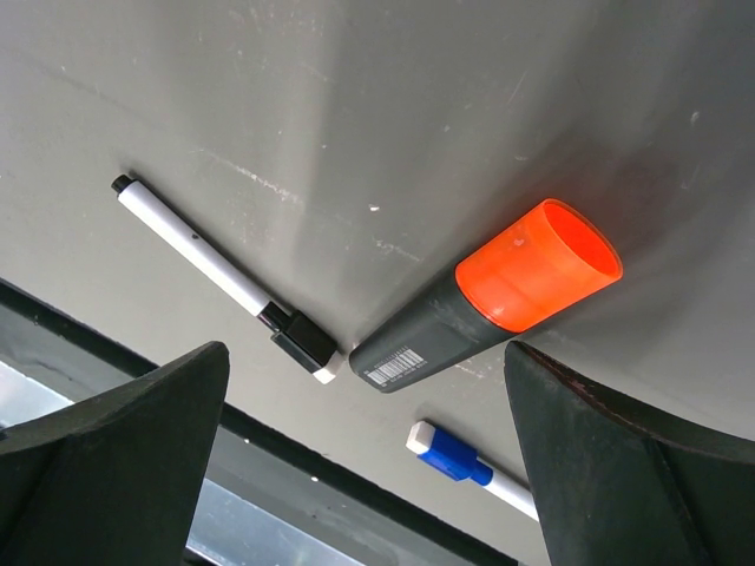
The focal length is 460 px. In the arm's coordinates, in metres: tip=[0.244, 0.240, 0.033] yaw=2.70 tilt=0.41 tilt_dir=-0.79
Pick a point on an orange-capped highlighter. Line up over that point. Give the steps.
Orange-capped highlighter: at (549, 260)
Spot straight below the gripper: (383, 317)
Offset right in the image ≈ 0.045 m
Offset up in the image ≈ 0.049 m
Image right, in the arm's axes = (cos(yaw), sin(yaw)) = (cos(2.70), sin(2.70)) = (-0.904, 0.427)
Image up, in the arm's axes = (-sin(yaw), cos(yaw)) = (-0.427, -0.904)
Move = offset right · image right + offset up · image up = 0.045 · (-0.904, 0.427) + 0.049 · (-0.427, -0.904) = (-0.062, -0.025) m
New position = tip + move = (0.244, 0.240) + (-0.062, -0.025) = (0.182, 0.215) m
Length of the move = √((-0.062)² + (-0.025)²) = 0.067 m
Lined up before the move (within 0.02 m)? 0.067 ≥ 0.02, so no
